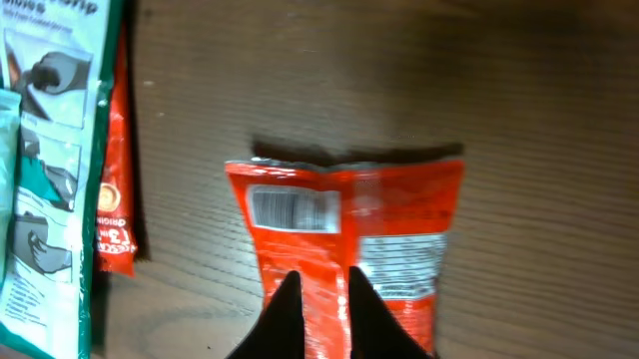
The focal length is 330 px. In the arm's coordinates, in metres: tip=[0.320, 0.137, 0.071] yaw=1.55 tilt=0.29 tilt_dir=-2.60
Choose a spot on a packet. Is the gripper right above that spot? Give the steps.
Packet: at (360, 214)
Where the gripper would land: (338, 221)
Gap right in the image ≈ 0.011 m
Gap up in the image ≈ 0.003 m
Image right, in the arm's axes = (cos(yaw), sin(yaw)) = (cos(1.55), sin(1.55)) = (0.021, 1.000)
Image up, in the arm's axes = (-sin(yaw), cos(yaw)) = (-1.000, 0.021)
Move = gap right × image right + gap up × image up = 0.011 × (0.021, 1.000) + 0.003 × (-1.000, 0.021) = (-0.003, 0.011) m
Target = tip + move = (0.320, 0.137) + (-0.003, 0.011) = (0.317, 0.148) m
Length of the move = √((-0.003)² + 0.011²) = 0.011 m
Lined up (within 0.02 m)? 0.011 < 0.02, so yes
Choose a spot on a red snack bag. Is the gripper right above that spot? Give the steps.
Red snack bag: at (116, 240)
Where the gripper would land: (338, 221)
Gap right in the image ≈ -0.130 m
Gap up in the image ≈ -0.020 m
Image right, in the arm's axes = (cos(yaw), sin(yaw)) = (cos(1.55), sin(1.55)) = (0.021, 1.000)
Image up, in the arm's axes = (-sin(yaw), cos(yaw)) = (-1.000, 0.021)
Move = gap right × image right + gap up × image up = -0.130 × (0.021, 1.000) + (-0.020) × (-1.000, 0.021) = (0.017, -0.130) m
Target = tip + move = (0.320, 0.137) + (0.017, -0.130) = (0.337, 0.007) m
Length of the move = √(0.017² + (-0.130)²) = 0.131 m
Lined up (within 0.02 m)? 0.131 ≥ 0.02, so no
